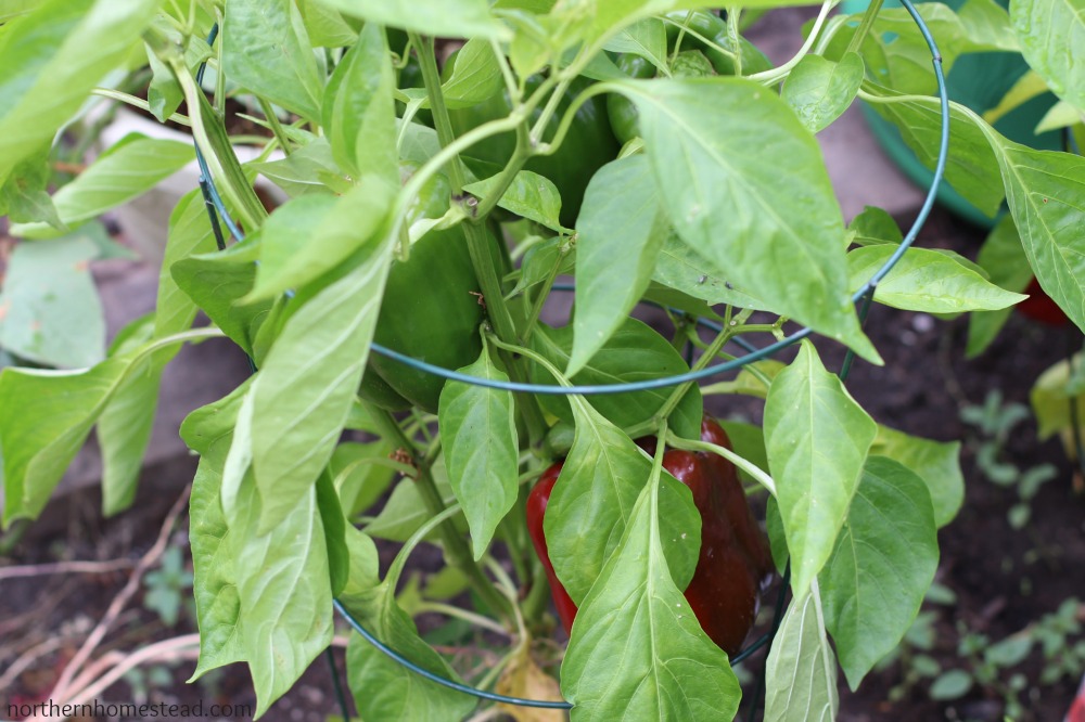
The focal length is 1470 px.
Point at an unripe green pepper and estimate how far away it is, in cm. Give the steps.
Position in the image: (425, 309)
Opposite edges: (408, 407), (447, 181)
Span in pixels = √((447 − 408)² + (407 − 181)²) = 229 px
True span ≈ 7.7 cm
Distance = focal length × true span / span in pixels = 1470 × 7.7 / 229 = 49.4 cm
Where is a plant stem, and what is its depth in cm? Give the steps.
Position in the image: (480, 234)
Opposite edges: (418, 36), (535, 442)
Span in pixels = √((535 − 418)² + (442 − 36)²) = 423 px
True span ≈ 13.7 cm
Distance = focal length × true span / span in pixels = 1470 × 13.7 / 423 = 47.6 cm
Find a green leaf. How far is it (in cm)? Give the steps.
Position in the image: (145, 377)
Opposite edges: (106, 514), (198, 189)
Span in pixels = √((198 − 106)² + (514 − 189)²) = 338 px
True span ≈ 14.1 cm
Distance = focal length × true span / span in pixels = 1470 × 14.1 / 338 = 61.3 cm
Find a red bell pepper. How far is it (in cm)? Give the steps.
Position in the image: (720, 542)
Opposite edges: (538, 481), (770, 572)
Span in pixels = √((770 − 538)² + (572 − 481)²) = 249 px
True span ≈ 9.2 cm
Distance = focal length × true span / span in pixels = 1470 × 9.2 / 249 = 54.3 cm
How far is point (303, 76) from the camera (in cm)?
44.5
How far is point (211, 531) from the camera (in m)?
0.477
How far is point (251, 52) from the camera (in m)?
0.441
